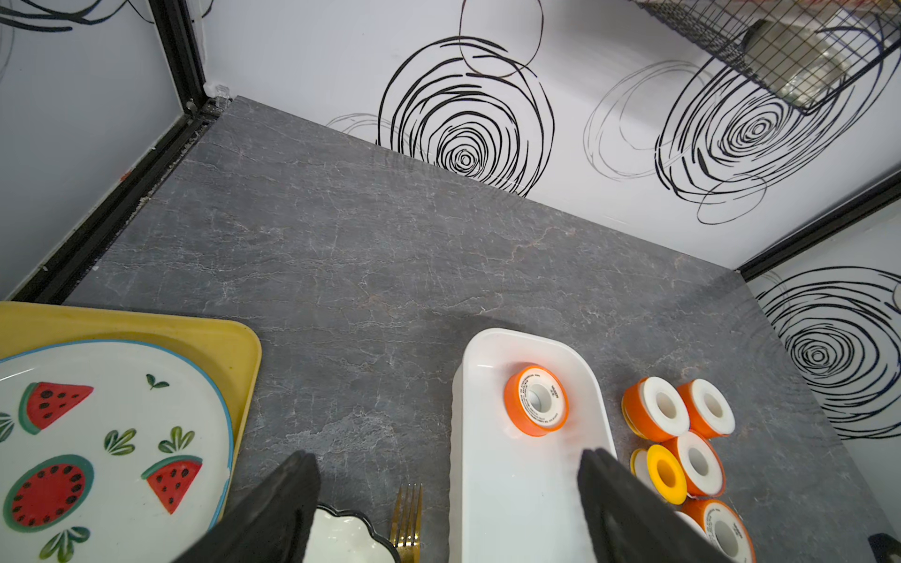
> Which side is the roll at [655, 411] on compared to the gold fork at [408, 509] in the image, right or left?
right
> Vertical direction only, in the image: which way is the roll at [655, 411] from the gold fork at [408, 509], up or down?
up
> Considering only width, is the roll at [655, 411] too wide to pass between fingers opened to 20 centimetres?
no
